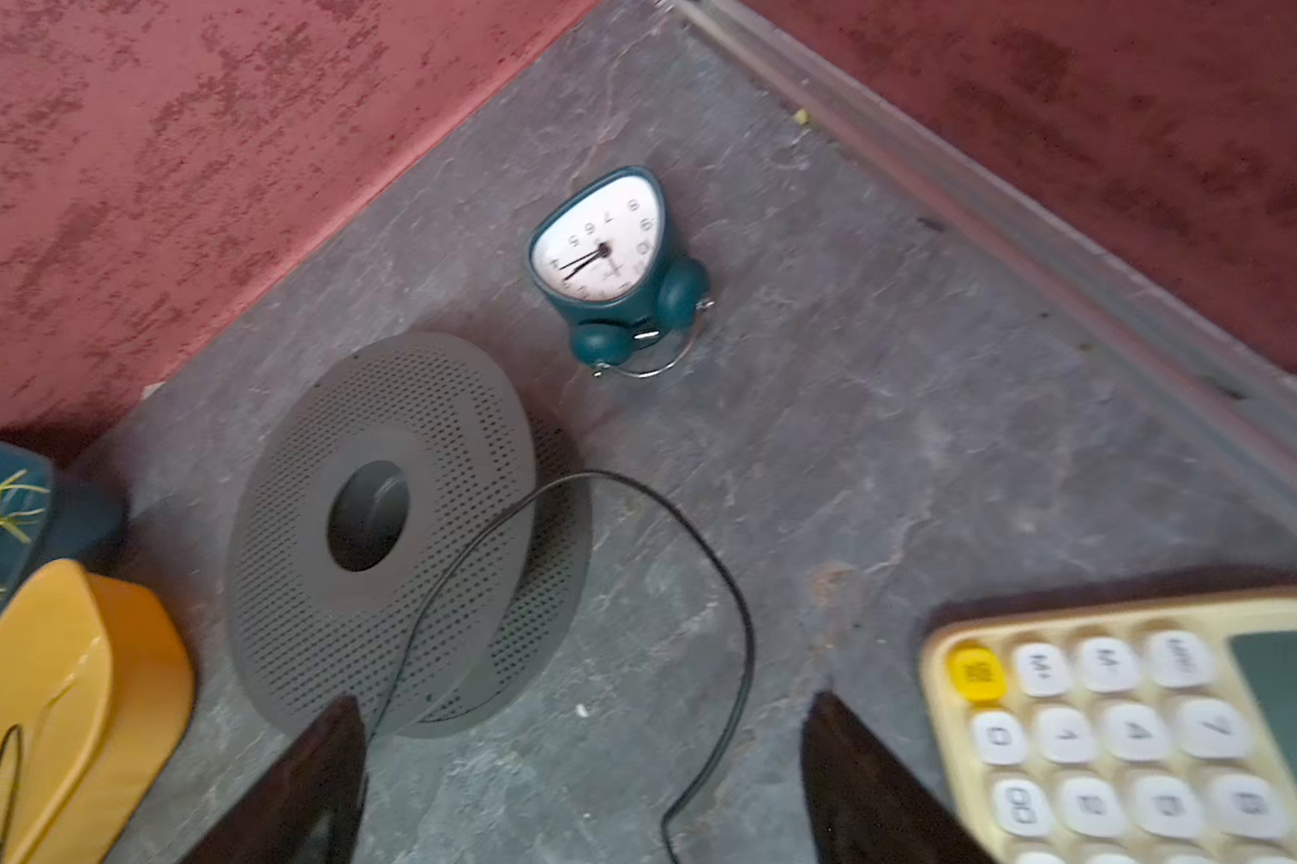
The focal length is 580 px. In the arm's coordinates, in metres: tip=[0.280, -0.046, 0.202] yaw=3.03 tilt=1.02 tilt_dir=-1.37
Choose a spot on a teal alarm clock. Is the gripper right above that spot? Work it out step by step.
Teal alarm clock: at (610, 266)
Where the gripper would land: (766, 724)
Error right in the image ≈ -0.041 m
Error up in the image ≈ 0.207 m
Image right, in the arm's axes = (cos(yaw), sin(yaw)) = (cos(3.03), sin(3.03)) = (-0.994, 0.111)
Image up, in the arm's axes = (-sin(yaw), cos(yaw)) = (-0.111, -0.994)
Move = error right · image right + error up · image up = -0.041 · (-0.994, 0.111) + 0.207 · (-0.111, -0.994) = (0.018, -0.210) m
Goal = tip + move = (0.280, -0.046) + (0.018, -0.210) = (0.298, -0.256) m
Distance to move = √(0.018² + (-0.210)²) = 0.211 m
Lined up (within 0.02 m)? 0.211 ≥ 0.02, so no
